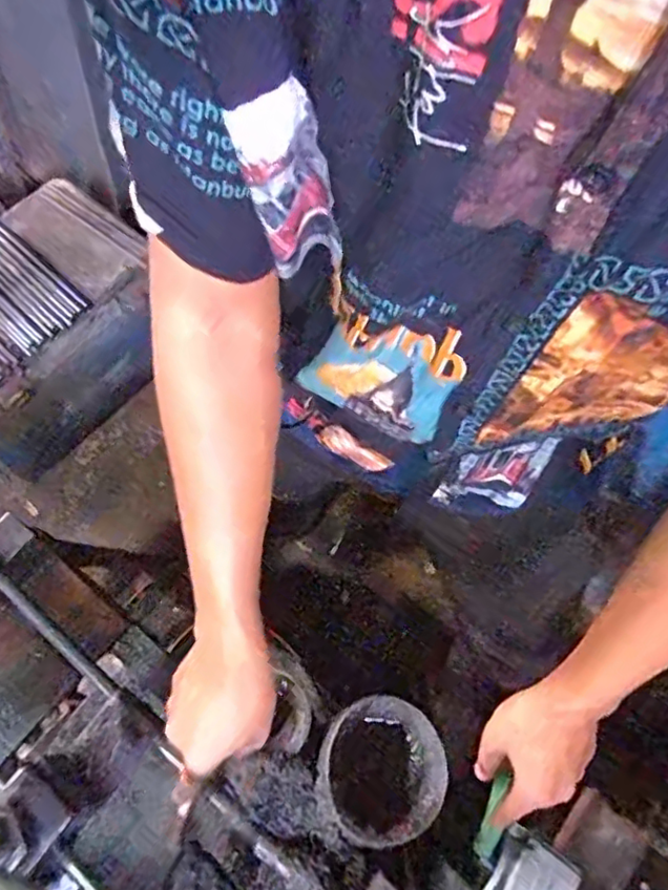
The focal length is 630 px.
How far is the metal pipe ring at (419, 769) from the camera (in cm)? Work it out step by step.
Endpoints: (381, 694), (381, 850)
Actual size ≈ 14.6 cm
Size in pixels = 850 - 694 = 156 px
Depth = focal length · actual size / size in pixels = 630 · 14.6 / 156 = 59.0 cm
